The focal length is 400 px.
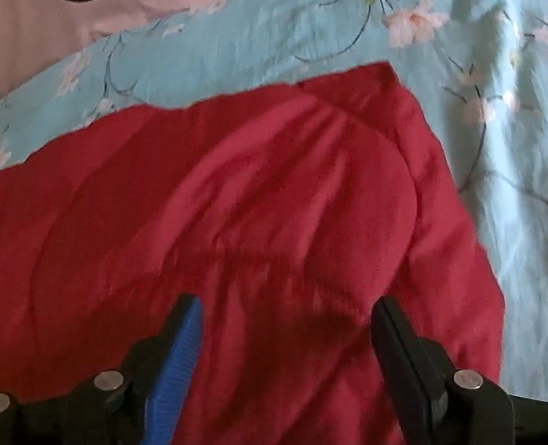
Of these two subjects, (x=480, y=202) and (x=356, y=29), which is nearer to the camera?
(x=480, y=202)

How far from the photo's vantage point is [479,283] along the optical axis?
5.39 inches

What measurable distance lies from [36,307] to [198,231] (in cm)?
9.7

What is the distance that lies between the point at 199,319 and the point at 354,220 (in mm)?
70

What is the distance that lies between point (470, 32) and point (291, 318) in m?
0.305

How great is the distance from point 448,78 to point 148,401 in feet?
1.013

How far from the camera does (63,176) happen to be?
23.5 cm

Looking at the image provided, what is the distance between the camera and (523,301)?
0.178 metres

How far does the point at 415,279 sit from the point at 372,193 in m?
0.040

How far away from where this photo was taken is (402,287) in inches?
5.40

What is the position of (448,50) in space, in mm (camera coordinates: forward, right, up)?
(299, 150, 147)

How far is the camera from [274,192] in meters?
0.166

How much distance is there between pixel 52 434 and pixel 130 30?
1.688ft

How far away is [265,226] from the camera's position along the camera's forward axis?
158mm

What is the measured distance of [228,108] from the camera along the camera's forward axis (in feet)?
0.687

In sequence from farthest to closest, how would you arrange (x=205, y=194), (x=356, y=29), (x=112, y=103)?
1. (x=112, y=103)
2. (x=356, y=29)
3. (x=205, y=194)

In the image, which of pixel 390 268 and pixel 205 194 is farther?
pixel 205 194

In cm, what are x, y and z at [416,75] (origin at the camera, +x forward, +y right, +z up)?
(29.9, 11.7, 12.0)

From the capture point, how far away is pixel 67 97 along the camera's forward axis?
1.525ft

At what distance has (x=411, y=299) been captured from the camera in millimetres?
133

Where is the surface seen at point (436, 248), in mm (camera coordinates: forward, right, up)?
(144, 62, -11)

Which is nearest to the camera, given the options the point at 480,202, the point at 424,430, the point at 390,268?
the point at 424,430

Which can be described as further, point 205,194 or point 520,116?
point 520,116
